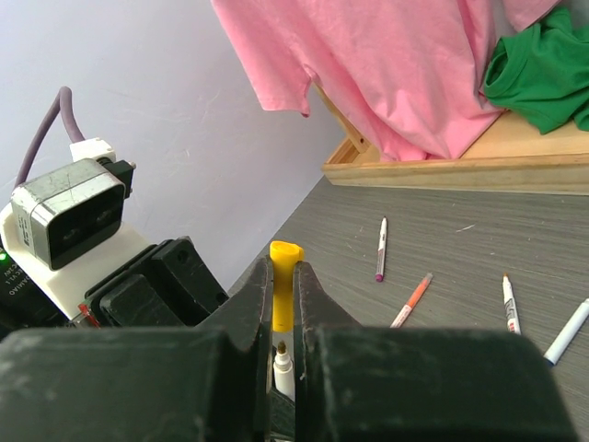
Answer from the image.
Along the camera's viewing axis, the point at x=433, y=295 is 45.5 centimeters out.
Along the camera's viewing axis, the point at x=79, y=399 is 3.0 centimeters out.
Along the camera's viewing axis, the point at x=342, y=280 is 58.1 centimeters out.
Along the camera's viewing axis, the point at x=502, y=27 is 55.8 centimeters out.
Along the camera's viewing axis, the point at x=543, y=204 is 43.9 centimeters out.
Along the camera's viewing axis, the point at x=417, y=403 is 3.0 centimeters out.
